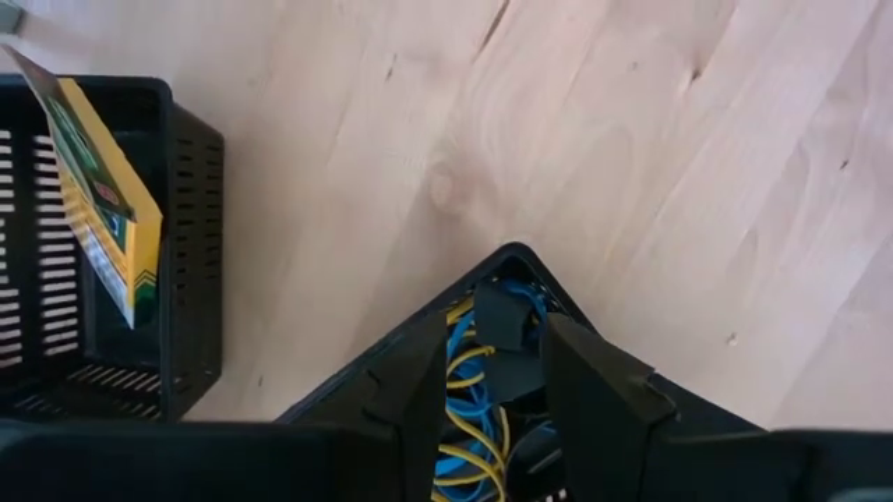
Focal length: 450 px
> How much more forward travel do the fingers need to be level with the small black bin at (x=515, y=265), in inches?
2 inches.
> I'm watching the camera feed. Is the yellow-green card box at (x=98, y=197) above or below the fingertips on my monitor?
Above.
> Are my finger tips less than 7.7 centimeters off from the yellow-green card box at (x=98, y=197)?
Nope.
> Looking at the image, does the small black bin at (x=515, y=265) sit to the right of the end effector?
Yep.
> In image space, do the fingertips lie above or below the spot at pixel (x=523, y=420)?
Above.
